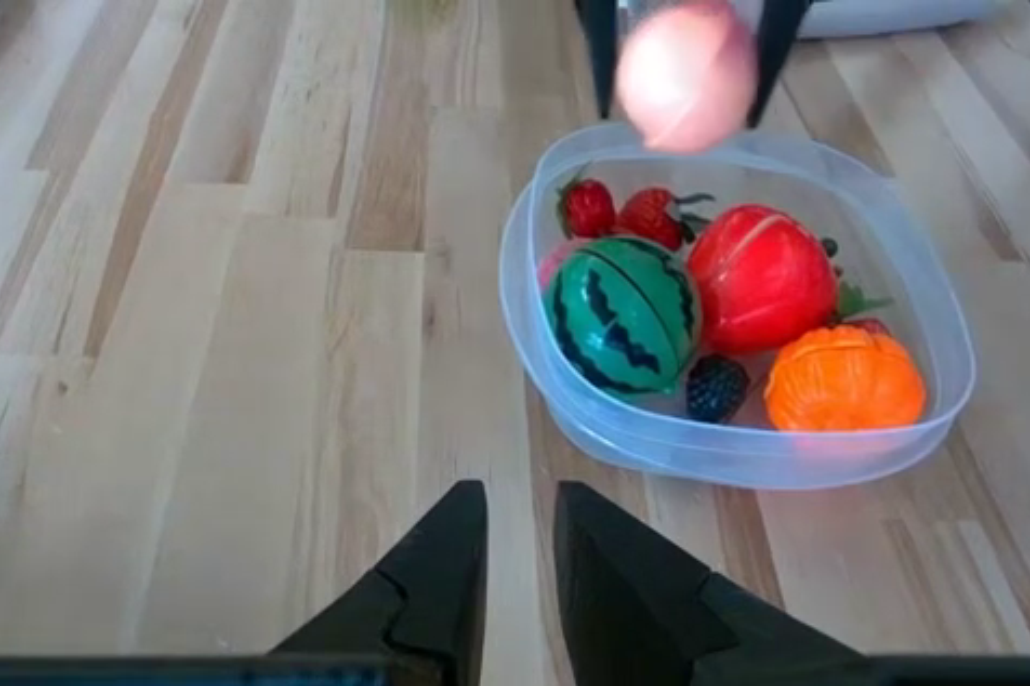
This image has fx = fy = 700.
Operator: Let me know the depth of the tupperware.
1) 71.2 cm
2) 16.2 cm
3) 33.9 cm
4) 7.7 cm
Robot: 3
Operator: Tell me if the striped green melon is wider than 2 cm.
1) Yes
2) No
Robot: 1
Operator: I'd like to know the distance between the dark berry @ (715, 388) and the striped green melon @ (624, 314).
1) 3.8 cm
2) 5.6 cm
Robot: 2
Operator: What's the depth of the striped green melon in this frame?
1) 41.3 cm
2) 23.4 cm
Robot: 2
